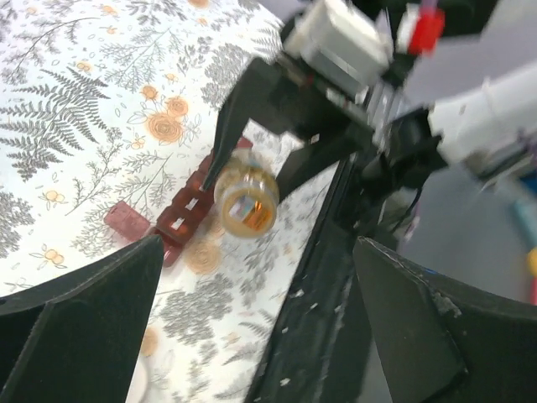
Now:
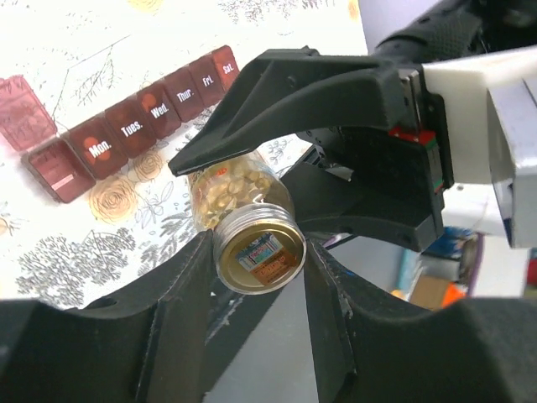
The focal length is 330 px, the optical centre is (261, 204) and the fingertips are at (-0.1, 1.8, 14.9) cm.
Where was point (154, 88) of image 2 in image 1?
[195, 174]
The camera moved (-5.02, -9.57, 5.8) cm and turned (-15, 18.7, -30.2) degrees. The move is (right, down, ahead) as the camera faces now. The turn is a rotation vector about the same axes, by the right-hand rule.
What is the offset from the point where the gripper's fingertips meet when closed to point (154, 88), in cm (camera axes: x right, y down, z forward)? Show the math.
Same point in image 1: (195, 174)
Lens distortion: small
With the camera's turn undone = (195, 174) rotated by (15, -18.7, 30.2) degrees = (121, 8)
Shift in y = 8 − 88 = -80 px
Pixels from centre = 8 − 204 = -196 px
Depth = (focal length × move down − pixels from centre × move ahead) / shift = (330 × (-9.57) − (-196) × 5.8) / (-80) = (-3158.1 − (-1136.8)) / (-80) = -2021.3 / (-80) = 25.3 cm
Right of the camera = (x − centre x) × depth / focal length = (154 − 261) × 25.3 / 330 = -8.2 cm
Down from the camera = (y − centre y) × depth / focal length = (88 − 204) × 25.3 / 330 = -8.9 cm
Offset = (right, down, depth) − fingertips = (-8.2, -8.9, 25.3) − (-0.1, 1.8, 14.9) = (-8.1, -10.7, 10.4) cm
Between the fingers? no
